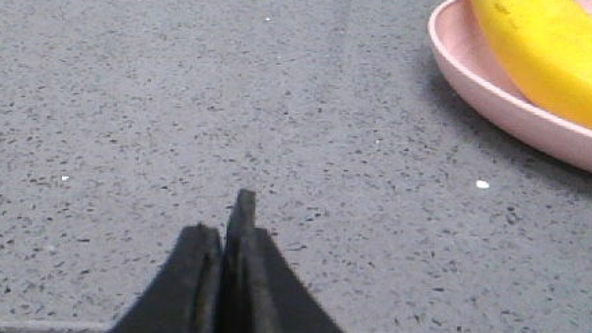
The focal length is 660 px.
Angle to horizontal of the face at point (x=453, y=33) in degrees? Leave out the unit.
51
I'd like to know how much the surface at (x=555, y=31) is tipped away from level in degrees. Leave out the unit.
26
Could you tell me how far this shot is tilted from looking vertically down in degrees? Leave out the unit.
57
